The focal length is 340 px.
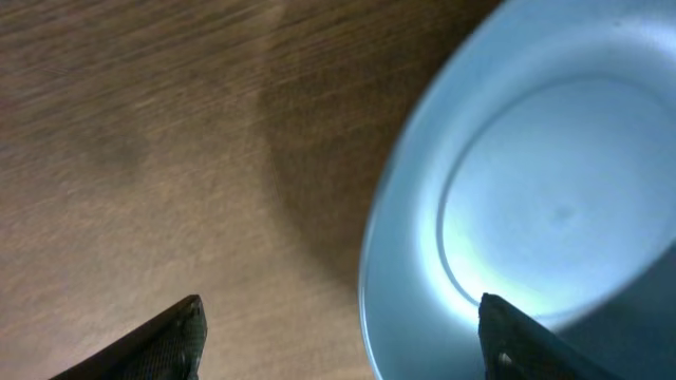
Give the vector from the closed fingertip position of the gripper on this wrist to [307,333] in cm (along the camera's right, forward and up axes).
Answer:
(-1.2, 6.5, -3.2)

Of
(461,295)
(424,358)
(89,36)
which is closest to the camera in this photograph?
(89,36)

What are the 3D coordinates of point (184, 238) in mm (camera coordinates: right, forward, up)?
(-61, 139, -20)

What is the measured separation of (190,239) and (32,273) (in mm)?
66

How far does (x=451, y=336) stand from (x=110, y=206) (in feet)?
0.499

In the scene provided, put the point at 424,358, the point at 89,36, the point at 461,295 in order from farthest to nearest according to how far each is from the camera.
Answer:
the point at 461,295
the point at 424,358
the point at 89,36

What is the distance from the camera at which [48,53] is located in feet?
0.374

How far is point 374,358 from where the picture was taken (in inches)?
4.15

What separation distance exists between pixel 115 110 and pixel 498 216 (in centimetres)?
15.7

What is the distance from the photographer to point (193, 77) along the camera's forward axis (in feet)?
0.396

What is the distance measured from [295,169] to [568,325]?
0.520 ft

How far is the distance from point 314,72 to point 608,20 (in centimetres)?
10.9

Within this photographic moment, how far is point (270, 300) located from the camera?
152 mm

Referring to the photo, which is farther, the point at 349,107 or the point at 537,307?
the point at 537,307

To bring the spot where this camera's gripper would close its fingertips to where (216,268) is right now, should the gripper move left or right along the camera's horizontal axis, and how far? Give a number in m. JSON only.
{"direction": "left", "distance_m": 0.050}

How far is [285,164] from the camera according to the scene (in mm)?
133

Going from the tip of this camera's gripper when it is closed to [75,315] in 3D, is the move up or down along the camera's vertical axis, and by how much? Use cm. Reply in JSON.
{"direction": "down", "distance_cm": 1.9}

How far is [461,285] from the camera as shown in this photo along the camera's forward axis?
15.7 cm

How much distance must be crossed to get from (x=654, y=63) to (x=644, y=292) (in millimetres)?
109

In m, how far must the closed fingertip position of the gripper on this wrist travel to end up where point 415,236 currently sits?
0.059

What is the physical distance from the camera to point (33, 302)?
0.467 feet

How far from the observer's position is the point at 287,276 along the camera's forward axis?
0.149 metres

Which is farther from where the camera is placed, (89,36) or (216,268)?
(216,268)

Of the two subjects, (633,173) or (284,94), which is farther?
(633,173)

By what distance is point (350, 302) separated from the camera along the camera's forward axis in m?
0.156

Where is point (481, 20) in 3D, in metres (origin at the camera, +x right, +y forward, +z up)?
(0.053, 0.123, 0.061)

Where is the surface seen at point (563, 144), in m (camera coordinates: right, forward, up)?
(0.095, 0.141, 0.019)
